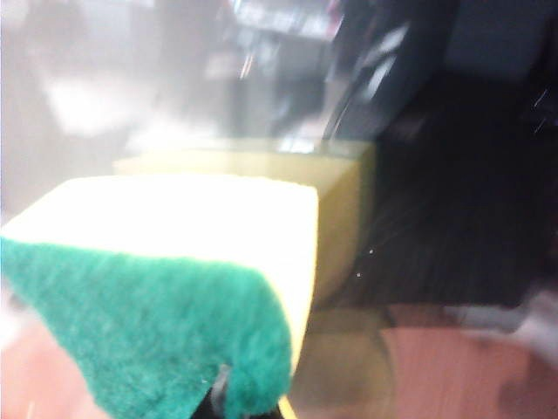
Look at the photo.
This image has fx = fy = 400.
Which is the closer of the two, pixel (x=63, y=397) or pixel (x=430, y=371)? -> Pixel (x=63, y=397).
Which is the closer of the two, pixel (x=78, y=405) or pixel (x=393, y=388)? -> Pixel (x=78, y=405).
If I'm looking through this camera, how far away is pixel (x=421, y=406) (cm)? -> Approximately 52.4 cm.
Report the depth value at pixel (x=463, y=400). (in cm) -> Approximately 53.7 cm.
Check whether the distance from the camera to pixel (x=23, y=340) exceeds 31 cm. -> Yes.
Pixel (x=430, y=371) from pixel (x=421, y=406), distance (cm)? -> Approximately 6.1 cm.
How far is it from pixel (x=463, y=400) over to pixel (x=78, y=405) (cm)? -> Approximately 49.1 cm.
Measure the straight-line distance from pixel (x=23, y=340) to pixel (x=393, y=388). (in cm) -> Approximately 50.1 cm.
